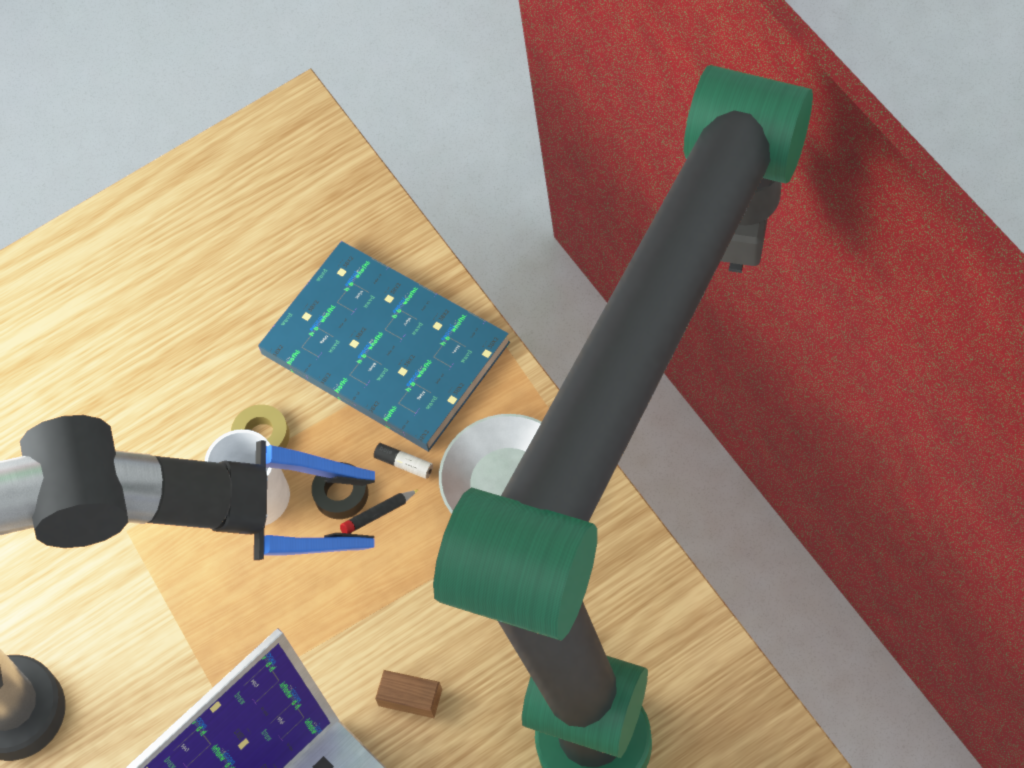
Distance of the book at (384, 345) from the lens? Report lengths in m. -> 2.34
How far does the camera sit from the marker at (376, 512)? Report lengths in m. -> 2.00
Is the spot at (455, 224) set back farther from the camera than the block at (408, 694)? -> Yes.
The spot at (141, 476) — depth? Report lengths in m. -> 1.84
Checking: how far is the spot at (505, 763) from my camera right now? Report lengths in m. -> 2.13
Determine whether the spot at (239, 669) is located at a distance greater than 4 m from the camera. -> No.
